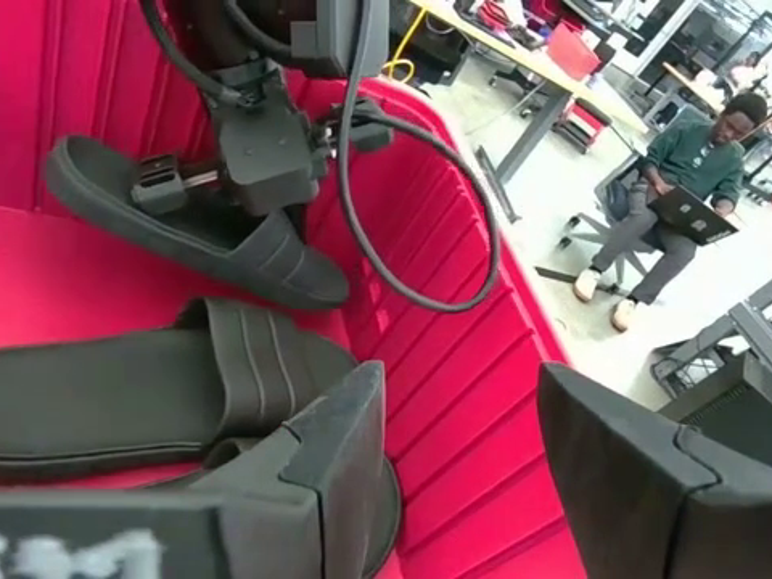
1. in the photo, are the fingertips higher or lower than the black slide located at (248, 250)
lower
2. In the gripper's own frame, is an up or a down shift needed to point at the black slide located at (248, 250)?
down
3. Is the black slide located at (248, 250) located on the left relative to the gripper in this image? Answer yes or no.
yes
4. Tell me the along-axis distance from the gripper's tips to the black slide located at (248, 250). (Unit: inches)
10.7 in
